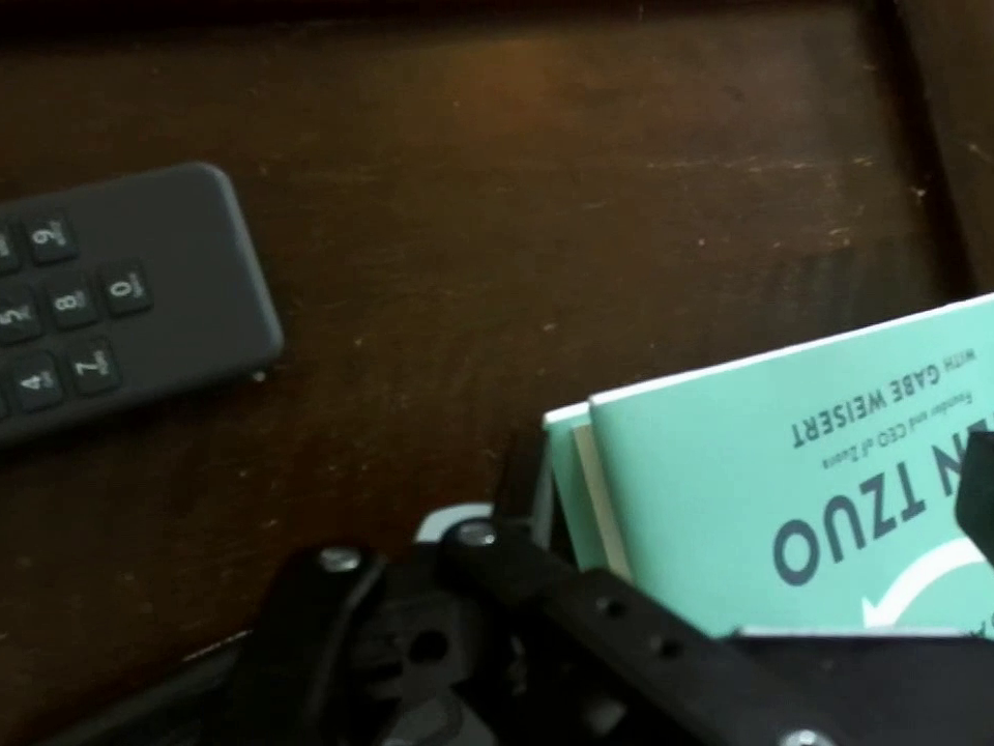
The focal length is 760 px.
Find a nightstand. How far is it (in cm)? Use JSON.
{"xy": [559, 207], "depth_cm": 21.1}
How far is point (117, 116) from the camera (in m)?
0.176
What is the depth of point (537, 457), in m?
0.143
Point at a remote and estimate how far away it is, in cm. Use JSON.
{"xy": [187, 270], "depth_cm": 15.4}
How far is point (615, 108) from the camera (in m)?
0.221
